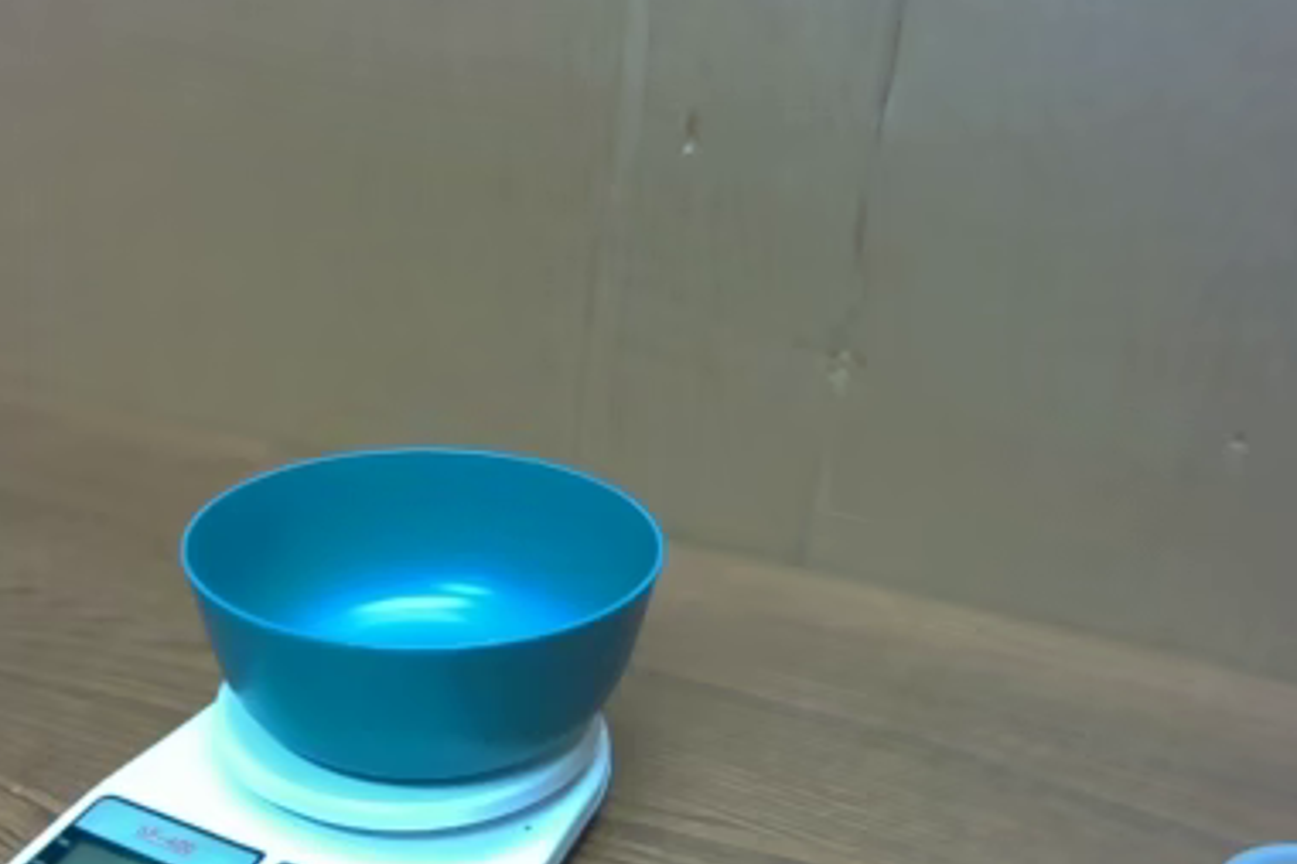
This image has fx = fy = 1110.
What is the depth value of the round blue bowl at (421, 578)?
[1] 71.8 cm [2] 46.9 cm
[2]
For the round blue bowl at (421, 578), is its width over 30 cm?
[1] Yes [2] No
[2]
